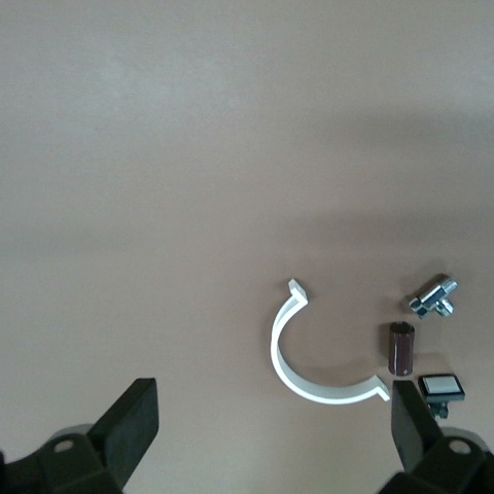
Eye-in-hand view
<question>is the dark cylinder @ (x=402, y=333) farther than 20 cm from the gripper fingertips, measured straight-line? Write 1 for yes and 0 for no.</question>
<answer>1</answer>
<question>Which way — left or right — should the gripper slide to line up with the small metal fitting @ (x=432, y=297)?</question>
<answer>right</answer>
